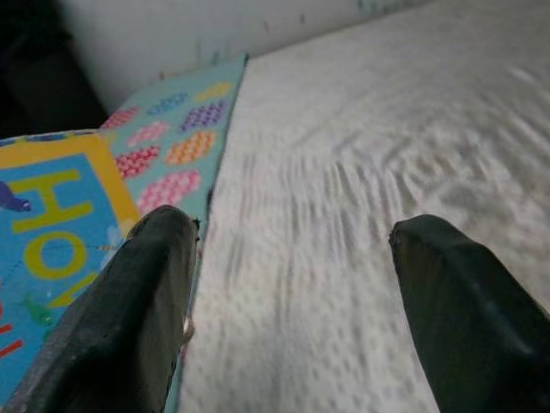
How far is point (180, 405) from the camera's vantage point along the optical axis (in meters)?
0.361

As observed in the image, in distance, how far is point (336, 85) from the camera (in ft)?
2.883

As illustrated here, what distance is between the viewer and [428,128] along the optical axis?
618mm

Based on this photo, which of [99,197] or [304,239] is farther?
[304,239]

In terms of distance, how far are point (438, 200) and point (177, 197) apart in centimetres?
42.3

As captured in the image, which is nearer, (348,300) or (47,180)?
(47,180)

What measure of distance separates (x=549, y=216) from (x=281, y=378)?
31.8 cm

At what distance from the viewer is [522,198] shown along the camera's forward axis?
44.1 cm

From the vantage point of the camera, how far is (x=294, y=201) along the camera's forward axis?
0.572 m

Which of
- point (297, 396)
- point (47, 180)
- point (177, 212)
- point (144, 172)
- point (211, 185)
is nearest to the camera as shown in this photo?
point (177, 212)

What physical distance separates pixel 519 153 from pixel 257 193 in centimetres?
36.2

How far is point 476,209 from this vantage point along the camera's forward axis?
1.468 ft

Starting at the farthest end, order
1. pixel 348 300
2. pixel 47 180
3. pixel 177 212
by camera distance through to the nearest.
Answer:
pixel 348 300 → pixel 47 180 → pixel 177 212

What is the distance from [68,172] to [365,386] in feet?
0.928

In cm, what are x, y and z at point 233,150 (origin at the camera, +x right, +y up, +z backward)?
(-8.3, 11.0, -77.5)

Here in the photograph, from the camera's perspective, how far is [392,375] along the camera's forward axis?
0.327 metres

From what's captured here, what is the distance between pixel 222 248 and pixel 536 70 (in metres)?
0.596

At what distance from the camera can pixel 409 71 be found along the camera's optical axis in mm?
819

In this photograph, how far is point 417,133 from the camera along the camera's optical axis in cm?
61.5

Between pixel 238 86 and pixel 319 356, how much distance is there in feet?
2.862

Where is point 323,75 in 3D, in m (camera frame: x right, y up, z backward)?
(0.117, 0.319, -0.956)

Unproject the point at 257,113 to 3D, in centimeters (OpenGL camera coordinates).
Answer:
(-4.1, 21.1, -89.1)
